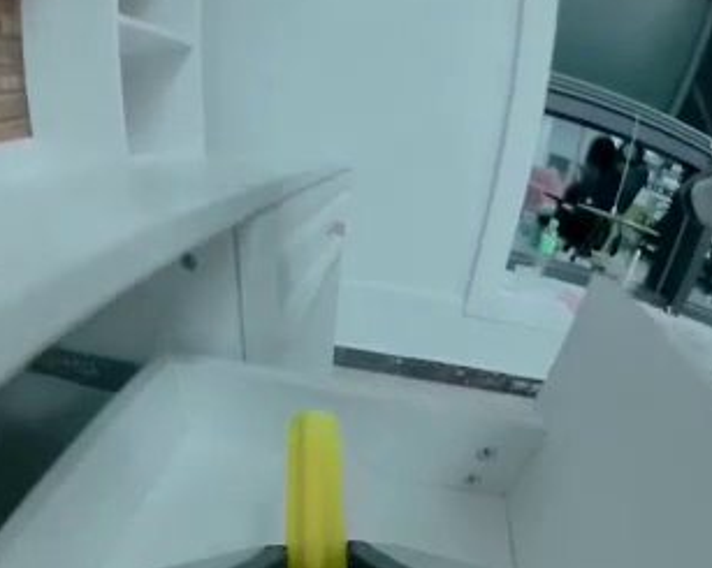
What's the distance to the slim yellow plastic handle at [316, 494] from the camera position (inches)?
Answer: approx. 3.9in
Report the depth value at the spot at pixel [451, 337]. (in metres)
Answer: approx. 1.224m
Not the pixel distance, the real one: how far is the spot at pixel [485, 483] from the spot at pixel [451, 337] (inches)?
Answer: approx. 39.8in
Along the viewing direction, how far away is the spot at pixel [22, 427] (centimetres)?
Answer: approx. 23.5cm
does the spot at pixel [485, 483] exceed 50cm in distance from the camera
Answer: no
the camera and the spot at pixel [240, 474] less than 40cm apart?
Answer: yes
